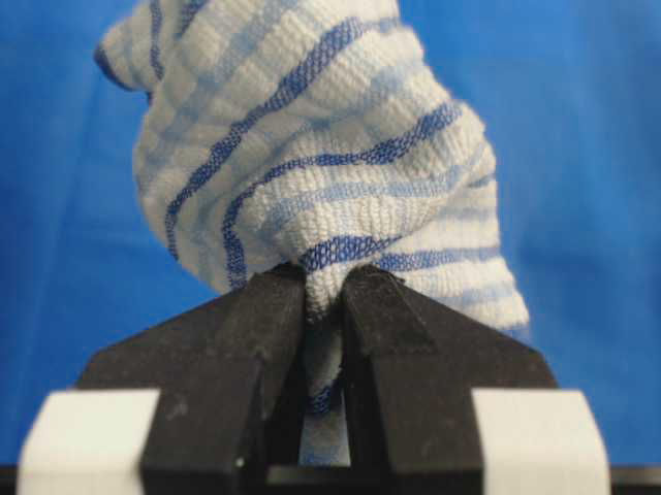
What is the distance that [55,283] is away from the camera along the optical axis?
0.443 m

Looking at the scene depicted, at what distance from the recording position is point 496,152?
1.688 ft

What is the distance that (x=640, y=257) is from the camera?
474 mm

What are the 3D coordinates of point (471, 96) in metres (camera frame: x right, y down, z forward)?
(0.125, -0.121, 0.539)

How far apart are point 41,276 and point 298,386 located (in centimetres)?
36.2

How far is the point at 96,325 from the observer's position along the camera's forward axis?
0.429 meters

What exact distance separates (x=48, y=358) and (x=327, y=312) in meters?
0.337

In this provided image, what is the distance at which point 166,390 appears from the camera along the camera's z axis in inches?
3.38

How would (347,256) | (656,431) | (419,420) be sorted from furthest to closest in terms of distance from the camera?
(656,431), (347,256), (419,420)

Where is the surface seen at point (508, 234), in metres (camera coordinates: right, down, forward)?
(0.138, -0.006, 0.479)

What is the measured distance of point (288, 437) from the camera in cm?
12.0

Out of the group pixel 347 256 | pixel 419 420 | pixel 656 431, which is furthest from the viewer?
pixel 656 431

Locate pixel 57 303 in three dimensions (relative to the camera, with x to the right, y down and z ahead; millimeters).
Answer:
(-173, 40, 435)

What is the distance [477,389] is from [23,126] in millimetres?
500

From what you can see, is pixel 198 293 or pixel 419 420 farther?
pixel 198 293

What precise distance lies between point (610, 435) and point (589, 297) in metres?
0.096

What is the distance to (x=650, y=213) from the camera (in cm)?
49.3

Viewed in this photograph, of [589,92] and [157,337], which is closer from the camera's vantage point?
[157,337]

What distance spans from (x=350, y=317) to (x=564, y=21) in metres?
0.552

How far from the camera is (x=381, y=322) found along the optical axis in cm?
10.6

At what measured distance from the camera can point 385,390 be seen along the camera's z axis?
0.285 ft

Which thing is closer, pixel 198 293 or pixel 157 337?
pixel 157 337

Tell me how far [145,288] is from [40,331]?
0.071m
